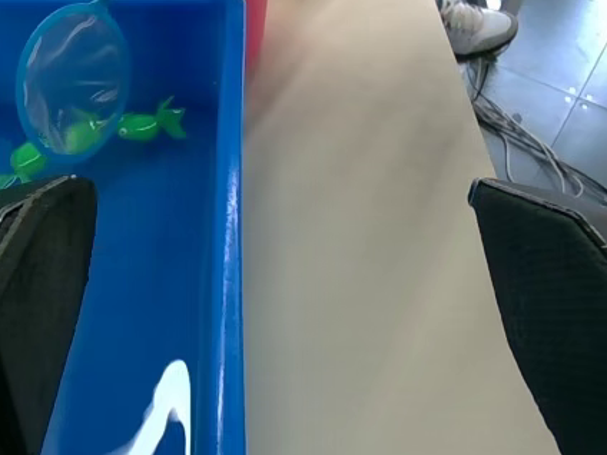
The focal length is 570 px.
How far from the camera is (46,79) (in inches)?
9.54

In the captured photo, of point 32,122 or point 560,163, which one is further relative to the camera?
point 560,163

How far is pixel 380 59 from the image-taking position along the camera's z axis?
0.398 metres

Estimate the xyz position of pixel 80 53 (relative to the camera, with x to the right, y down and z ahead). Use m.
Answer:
(-0.104, -0.081, 0.253)

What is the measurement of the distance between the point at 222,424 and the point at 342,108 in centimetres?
24.6

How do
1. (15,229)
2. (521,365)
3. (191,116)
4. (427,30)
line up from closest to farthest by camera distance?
(15,229)
(521,365)
(191,116)
(427,30)

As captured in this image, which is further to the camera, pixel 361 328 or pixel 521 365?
pixel 361 328

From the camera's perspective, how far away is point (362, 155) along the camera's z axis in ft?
1.116

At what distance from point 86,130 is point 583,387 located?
24.9 cm

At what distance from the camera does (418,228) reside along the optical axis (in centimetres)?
30.8

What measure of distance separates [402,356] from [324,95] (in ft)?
0.602

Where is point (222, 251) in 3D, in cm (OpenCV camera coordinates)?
(-2.9, 0.8, 19.8)

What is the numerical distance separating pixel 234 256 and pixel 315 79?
0.212m

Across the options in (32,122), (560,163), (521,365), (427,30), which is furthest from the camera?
(560,163)

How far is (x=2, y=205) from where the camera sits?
0.070m

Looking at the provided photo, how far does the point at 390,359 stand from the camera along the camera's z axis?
25.8cm

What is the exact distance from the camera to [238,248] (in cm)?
20.1

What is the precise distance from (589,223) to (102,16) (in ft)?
0.799

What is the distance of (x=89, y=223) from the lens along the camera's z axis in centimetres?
9.4

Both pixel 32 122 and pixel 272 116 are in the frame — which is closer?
pixel 32 122

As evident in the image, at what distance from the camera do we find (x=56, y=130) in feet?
0.829

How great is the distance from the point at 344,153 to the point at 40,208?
0.278 meters

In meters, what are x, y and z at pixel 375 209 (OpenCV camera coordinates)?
(0.039, -0.010, 0.314)
